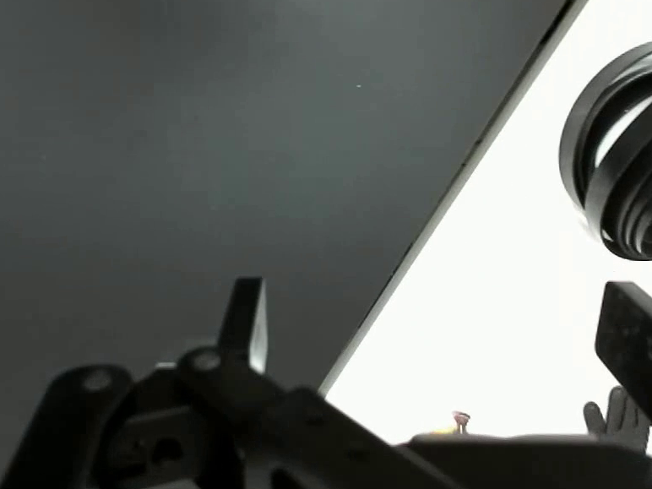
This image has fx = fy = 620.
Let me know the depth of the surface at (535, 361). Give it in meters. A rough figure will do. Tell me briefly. The distance from the camera to the surface at (535, 361) is 0.76 meters.
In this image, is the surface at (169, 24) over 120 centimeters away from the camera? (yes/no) No
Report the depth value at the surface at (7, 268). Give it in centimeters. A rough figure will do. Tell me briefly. From the lens, the surface at (7, 268) is about 55 centimeters away.
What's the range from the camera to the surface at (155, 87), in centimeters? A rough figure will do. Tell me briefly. Measured from the camera, the surface at (155, 87) is 51 centimeters away.
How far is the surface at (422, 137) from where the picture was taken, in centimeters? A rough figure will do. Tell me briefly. The z-distance from the camera to the surface at (422, 137) is 58 centimeters.
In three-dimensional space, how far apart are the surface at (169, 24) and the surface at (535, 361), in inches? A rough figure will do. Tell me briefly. As the crow flies, the surface at (169, 24) to the surface at (535, 361) is 22 inches.
